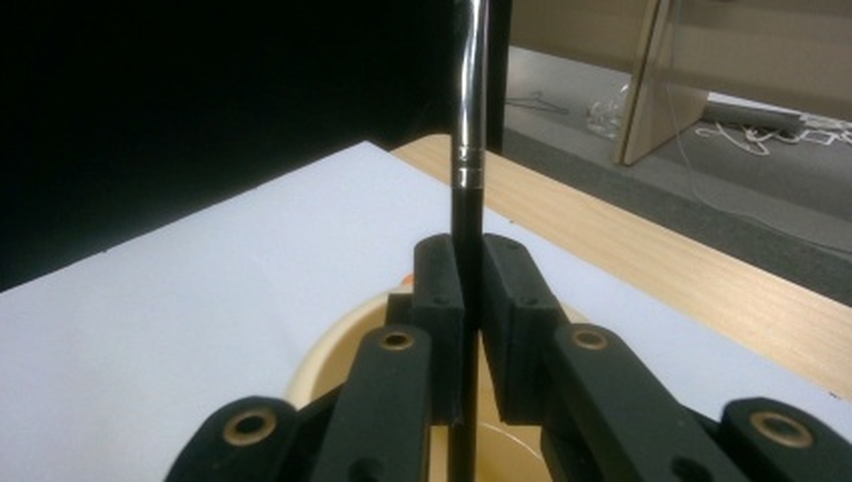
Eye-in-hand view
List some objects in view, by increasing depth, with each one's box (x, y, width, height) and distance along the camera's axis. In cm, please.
- white cable: [695, 123, 77, 34], 175.7 cm
- white cable: [741, 127, 37, 16], 183.9 cm

